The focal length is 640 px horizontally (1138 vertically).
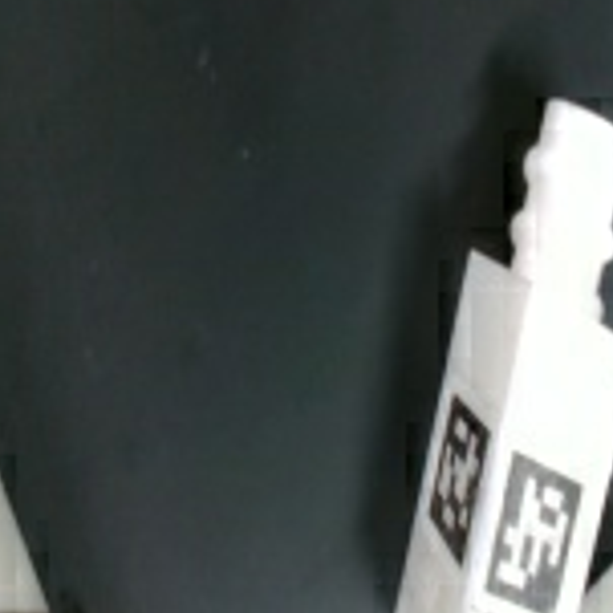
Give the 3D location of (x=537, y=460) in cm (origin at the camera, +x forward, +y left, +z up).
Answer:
(14.9, -5.4, -2.0)

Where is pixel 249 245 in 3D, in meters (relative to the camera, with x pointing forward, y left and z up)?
(0.158, 0.014, 0.008)

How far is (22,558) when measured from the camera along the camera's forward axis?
0.149 m

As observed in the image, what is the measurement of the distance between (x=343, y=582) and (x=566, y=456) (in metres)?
0.060

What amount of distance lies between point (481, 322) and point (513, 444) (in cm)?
2.2

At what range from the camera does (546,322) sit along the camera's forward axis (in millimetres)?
147

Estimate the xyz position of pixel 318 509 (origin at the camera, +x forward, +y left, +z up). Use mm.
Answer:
(170, -3, -30)

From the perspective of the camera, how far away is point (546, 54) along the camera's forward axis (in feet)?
0.560

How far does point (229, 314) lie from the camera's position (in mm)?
158

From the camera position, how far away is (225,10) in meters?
0.150

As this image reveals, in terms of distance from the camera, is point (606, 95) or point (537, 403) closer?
point (537, 403)

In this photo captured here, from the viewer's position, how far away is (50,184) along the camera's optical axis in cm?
14.6

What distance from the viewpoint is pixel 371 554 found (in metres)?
0.174

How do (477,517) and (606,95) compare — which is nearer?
(477,517)

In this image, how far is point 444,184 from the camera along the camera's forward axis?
16.8cm

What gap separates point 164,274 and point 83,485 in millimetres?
35

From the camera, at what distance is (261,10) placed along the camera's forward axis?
0.152m

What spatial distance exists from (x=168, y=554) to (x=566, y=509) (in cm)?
9.7

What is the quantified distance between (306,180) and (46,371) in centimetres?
6.6

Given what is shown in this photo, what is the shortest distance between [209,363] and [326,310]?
0.031 m
